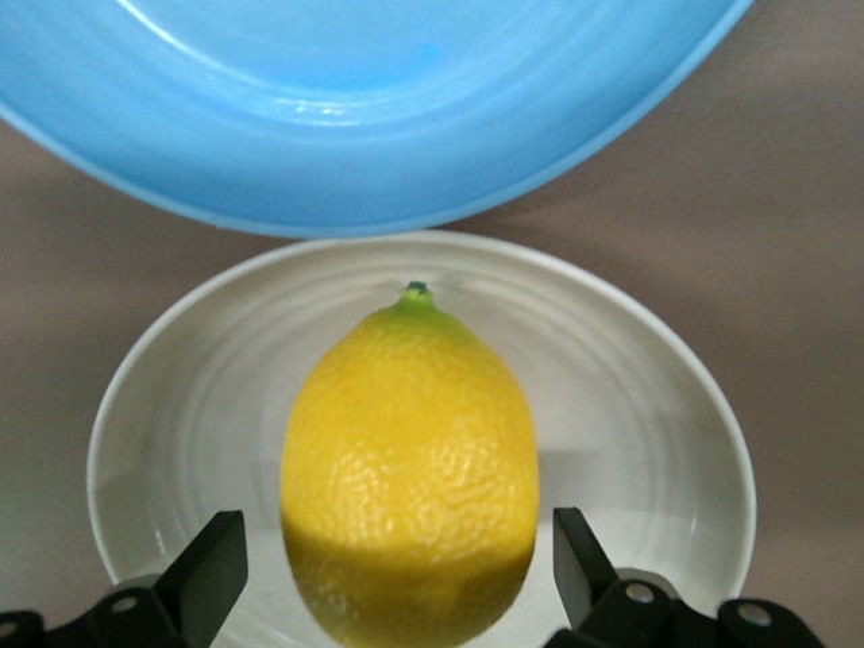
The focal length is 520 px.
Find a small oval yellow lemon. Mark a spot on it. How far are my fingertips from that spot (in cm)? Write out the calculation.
Where the fingertips would meet: pixel (400, 516), depth: about 16.4 cm
Small oval yellow lemon: pixel (409, 473), depth: about 11.0 cm
Ahead = object depth - fingertip depth = 11.0 - 16.4 = -5.4 cm
Right of the fingertips: about 0.5 cm
Down from the fingertips: about -2.9 cm
Distance = sqrt(ahead^2 + right^2 + down^2) = sqrt((-5.4)^2 + 0.5^2 + (-2.9)^2) = 6.1 cm
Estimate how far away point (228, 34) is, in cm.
11.5
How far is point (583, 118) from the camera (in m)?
0.106
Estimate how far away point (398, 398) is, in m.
0.114
